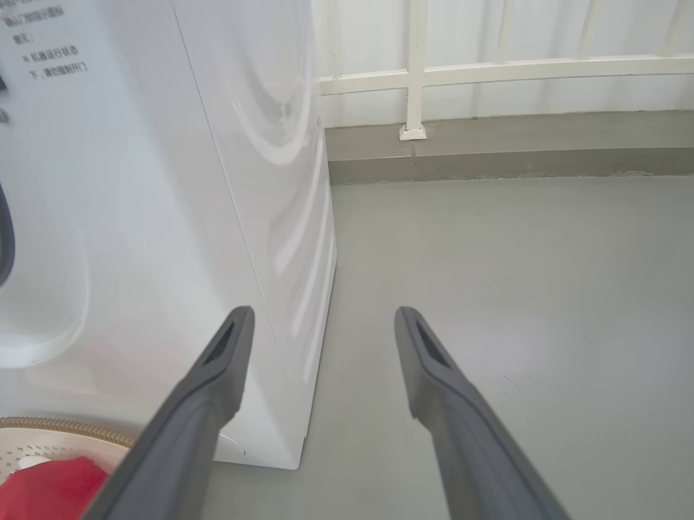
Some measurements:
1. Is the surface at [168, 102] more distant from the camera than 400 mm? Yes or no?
no
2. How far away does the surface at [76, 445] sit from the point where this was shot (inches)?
approximately 14.3 in
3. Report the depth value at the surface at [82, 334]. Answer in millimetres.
approximately 271 mm
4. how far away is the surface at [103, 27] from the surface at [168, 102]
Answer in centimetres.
approximately 4.0 cm
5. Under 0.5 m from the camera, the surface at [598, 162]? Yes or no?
no
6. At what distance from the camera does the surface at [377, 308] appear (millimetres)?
approximately 691 mm
